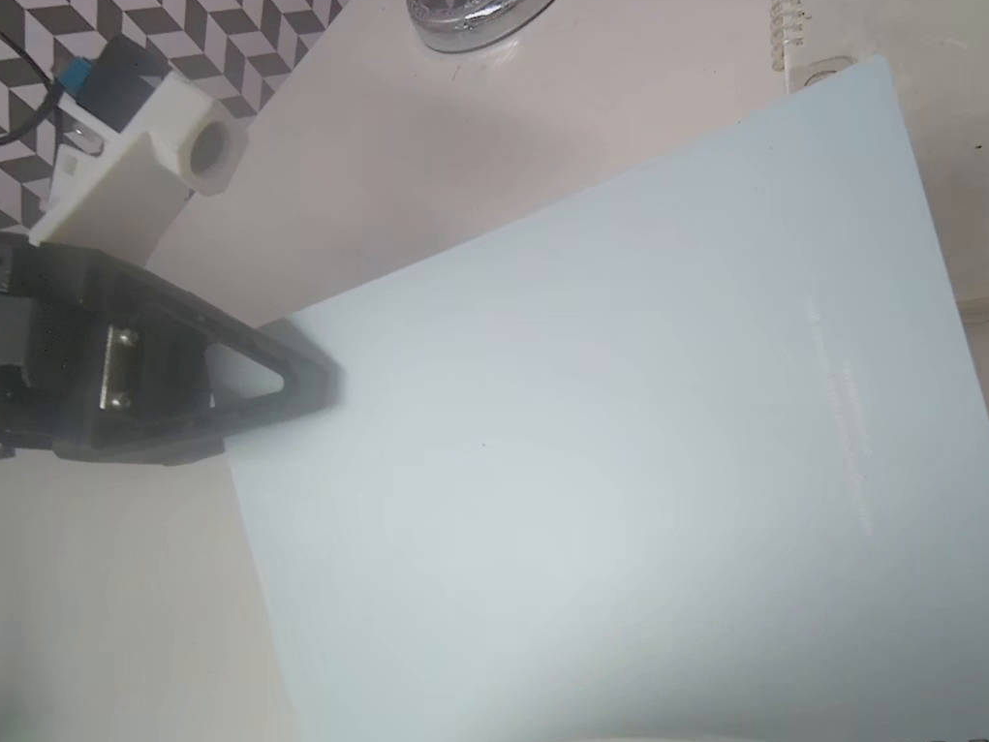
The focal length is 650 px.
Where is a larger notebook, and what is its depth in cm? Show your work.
Position in the image: (637, 502)
Endpoints: (268, 615), (984, 409)
Apparent span = √((984 - 268)² + (615 - 409)²) = 745 px
True span ≈ 26.1 cm
Depth = focal length · true span / apparent span = 650 · 26.1 / 745 = 22.8 cm
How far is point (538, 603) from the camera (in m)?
0.232
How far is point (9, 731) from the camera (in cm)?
38.3
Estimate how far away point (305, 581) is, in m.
0.262
